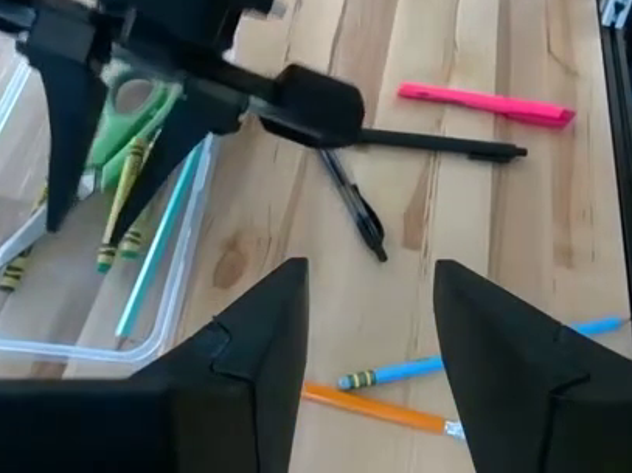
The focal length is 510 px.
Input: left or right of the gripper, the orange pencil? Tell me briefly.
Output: Left, that's it.
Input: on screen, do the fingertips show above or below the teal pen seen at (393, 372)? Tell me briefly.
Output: The fingertips appear above the teal pen seen at (393, 372) in the picture.
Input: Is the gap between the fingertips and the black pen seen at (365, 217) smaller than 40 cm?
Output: Yes.
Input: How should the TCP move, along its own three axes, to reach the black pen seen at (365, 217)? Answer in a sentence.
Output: In the gripper's own frame, the offset from the fingertips to the black pen seen at (365, 217) is 1.0 cm right, 6.4 cm down and 19.6 cm forward.
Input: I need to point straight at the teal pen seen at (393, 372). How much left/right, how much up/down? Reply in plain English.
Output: Needs 2.3 cm right and 12.8 cm down to point at the teal pen seen at (393, 372).
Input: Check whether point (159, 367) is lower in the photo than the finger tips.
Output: Yes.
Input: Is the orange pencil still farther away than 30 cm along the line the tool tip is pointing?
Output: No.
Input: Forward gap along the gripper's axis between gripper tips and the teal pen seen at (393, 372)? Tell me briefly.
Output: Around 12.8 cm to go.
